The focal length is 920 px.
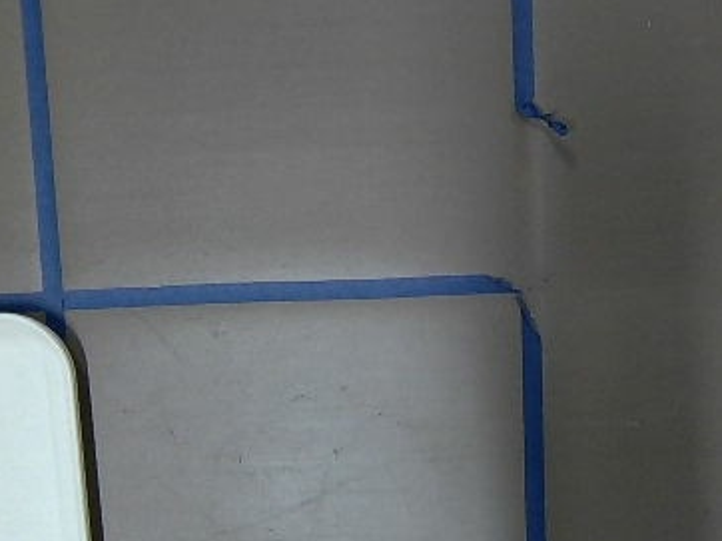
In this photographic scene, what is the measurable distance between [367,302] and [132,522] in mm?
168

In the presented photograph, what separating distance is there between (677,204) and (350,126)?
167 millimetres

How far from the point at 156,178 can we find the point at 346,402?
5.76 inches

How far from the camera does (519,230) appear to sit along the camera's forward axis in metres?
0.456

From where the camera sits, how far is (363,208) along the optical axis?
46.4cm

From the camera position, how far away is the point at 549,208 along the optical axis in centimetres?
45.3

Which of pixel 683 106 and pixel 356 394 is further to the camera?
pixel 356 394

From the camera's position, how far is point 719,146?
1.444ft

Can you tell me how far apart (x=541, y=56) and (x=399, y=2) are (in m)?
0.074

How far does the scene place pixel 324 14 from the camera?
457 mm

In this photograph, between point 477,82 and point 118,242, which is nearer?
point 477,82

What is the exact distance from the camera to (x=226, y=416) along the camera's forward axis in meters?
0.482

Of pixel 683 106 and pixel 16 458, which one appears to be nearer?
pixel 683 106

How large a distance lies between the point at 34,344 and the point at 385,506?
194 mm

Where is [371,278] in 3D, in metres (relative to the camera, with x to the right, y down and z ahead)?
(0.006, 0.004, 0.467)

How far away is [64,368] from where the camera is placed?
482 millimetres

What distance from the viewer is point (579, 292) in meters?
0.455

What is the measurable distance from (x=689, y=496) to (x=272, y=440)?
0.216 m

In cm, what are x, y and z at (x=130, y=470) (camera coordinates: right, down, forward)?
(-11.7, 10.3, 49.1)

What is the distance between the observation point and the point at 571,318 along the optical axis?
0.457 m

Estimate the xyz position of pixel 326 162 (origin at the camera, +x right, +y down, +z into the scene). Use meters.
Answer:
(-0.017, -0.053, 0.464)
